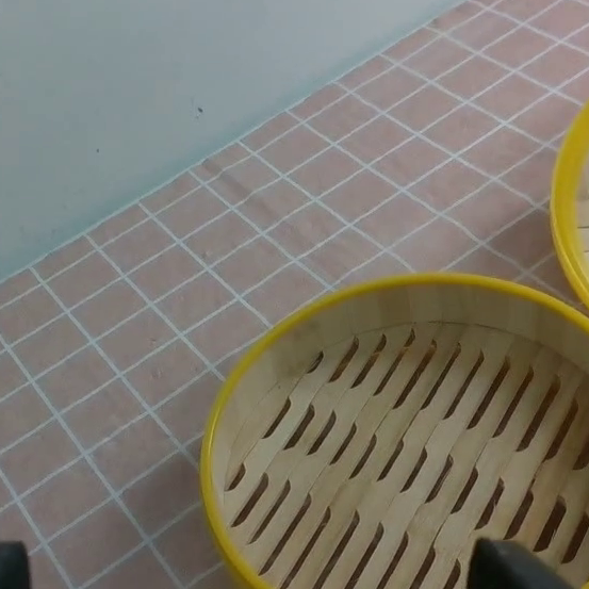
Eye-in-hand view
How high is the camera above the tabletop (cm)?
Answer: It's 46 cm up.
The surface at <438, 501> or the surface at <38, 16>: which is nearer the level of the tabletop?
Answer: It's the surface at <438, 501>.
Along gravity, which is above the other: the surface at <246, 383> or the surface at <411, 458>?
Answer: It's the surface at <246, 383>.
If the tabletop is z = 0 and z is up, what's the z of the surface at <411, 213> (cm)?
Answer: It's 0 cm up.
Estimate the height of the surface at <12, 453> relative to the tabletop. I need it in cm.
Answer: It's 0 cm up.
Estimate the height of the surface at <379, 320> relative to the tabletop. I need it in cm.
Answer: It's 4 cm up.
